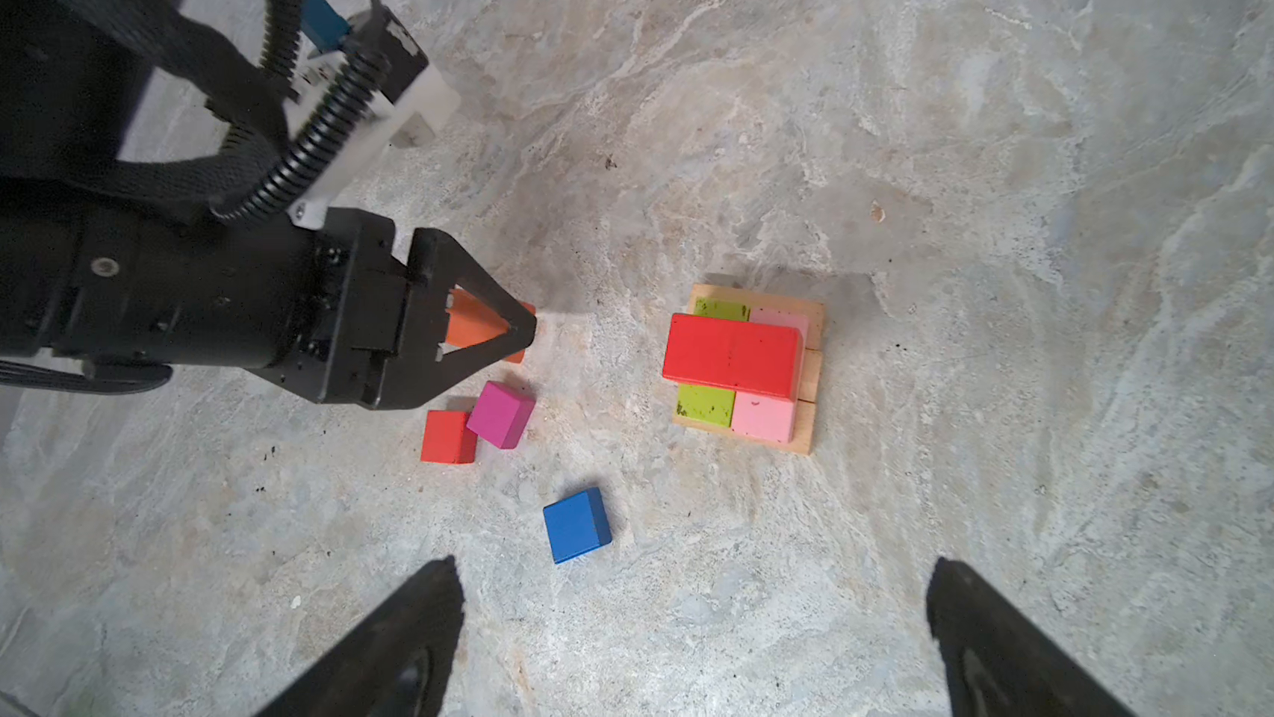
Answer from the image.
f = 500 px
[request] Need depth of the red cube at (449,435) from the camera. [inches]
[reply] 12.4 in
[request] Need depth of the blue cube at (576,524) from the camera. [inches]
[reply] 11.0 in
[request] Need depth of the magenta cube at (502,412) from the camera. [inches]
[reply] 12.1 in
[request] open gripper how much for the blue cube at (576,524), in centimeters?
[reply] 3.4 cm
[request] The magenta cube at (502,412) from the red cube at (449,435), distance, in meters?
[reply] 0.039 m
